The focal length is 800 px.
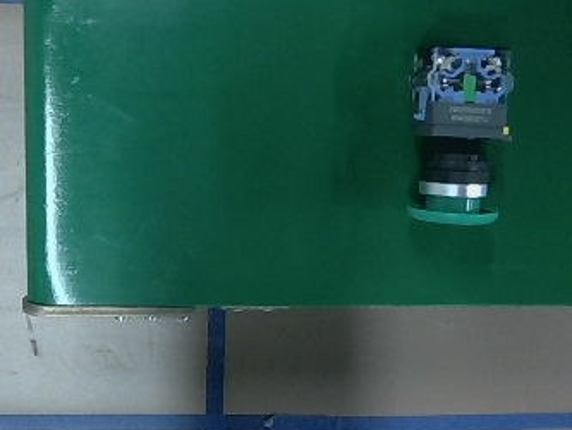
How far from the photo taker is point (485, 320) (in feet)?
1.560

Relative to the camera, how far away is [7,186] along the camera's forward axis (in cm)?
42.3

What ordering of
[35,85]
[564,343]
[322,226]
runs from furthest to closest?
[564,343] > [322,226] > [35,85]

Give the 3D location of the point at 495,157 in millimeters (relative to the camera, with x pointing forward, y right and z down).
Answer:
(386, 97, -27)

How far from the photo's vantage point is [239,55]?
0.359m

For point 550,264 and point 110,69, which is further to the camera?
point 550,264

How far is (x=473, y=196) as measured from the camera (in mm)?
372

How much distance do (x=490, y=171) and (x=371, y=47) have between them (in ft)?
0.266

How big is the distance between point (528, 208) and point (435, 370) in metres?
0.129

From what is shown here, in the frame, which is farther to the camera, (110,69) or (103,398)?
(103,398)

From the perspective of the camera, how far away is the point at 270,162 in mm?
370

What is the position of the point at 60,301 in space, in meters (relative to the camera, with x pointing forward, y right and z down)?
(0.365, -0.105, 0.041)

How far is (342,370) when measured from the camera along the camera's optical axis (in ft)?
1.538

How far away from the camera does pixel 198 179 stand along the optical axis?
0.366m

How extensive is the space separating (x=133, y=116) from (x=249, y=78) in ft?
0.184

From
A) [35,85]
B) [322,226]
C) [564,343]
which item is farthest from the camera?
[564,343]

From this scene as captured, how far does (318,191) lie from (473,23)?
10.4 cm

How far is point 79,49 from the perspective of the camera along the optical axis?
347 mm

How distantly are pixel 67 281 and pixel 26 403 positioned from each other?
122 mm

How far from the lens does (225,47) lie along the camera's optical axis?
357 mm

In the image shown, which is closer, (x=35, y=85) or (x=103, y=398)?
(x=35, y=85)

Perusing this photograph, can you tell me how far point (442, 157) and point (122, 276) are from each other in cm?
15.8

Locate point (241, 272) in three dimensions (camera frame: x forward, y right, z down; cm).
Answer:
(37.5, -2.1, 2.7)
